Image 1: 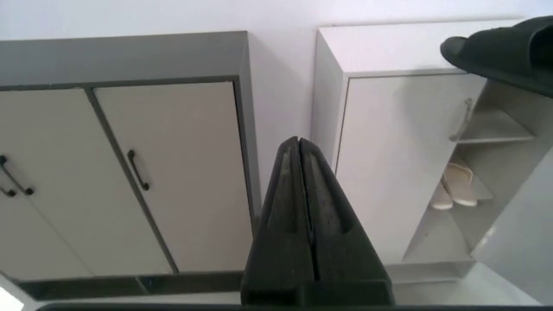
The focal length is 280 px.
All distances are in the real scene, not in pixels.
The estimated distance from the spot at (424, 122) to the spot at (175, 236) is 72.2 cm.
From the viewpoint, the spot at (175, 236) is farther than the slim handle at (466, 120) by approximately 23.2 cm.
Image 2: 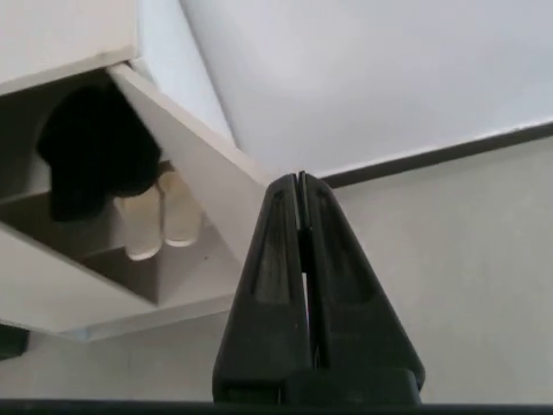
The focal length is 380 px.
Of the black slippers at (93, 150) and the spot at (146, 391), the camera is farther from the spot at (146, 391).
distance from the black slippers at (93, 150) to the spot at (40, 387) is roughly 93.5 cm
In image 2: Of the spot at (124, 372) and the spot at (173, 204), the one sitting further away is the spot at (124, 372).
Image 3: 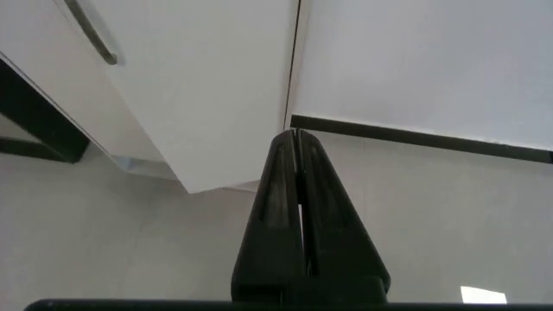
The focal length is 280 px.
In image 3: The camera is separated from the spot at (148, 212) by 103.6 cm.
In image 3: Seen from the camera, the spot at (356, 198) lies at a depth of 105.3 cm.
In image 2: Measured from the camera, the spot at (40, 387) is 111.0 cm away.
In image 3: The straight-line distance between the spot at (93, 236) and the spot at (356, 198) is 96.4 cm.
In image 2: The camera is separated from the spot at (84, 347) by 113.3 cm.
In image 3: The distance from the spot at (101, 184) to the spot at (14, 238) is 32.4 cm.
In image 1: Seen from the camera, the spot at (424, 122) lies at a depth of 61.6 cm.
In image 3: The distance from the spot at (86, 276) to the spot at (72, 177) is 38.5 cm.
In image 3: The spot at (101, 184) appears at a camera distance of 108.4 cm.
